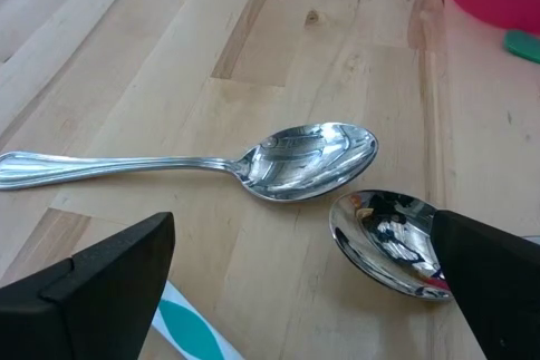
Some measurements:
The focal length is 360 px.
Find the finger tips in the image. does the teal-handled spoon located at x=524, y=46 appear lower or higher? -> higher
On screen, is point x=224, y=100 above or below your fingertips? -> above
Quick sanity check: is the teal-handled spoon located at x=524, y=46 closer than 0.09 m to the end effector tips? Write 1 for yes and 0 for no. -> 0
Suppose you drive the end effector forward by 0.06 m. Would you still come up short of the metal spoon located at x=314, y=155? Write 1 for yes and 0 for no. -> 0
